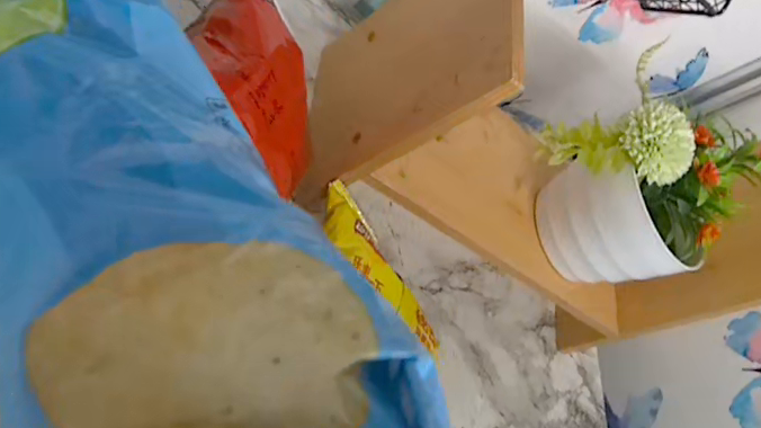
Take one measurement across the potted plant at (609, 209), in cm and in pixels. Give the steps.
Actual span ≈ 17.8 cm
Edges: (557, 269), (691, 118)
Span in pixels = sqrt((691 - 557)^2 + (269 - 118)^2) = 202 px
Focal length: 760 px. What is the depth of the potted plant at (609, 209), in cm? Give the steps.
Depth = focal length * actual span / span in pixels = 760 * 17.8 / 202 = 67.0 cm
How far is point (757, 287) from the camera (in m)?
0.679
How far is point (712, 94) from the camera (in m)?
0.918
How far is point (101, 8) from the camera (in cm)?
16.6
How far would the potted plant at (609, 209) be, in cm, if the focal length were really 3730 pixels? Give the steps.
Depth = focal length * actual span / span in pixels = 3730 * 17.8 / 202 = 328.7 cm
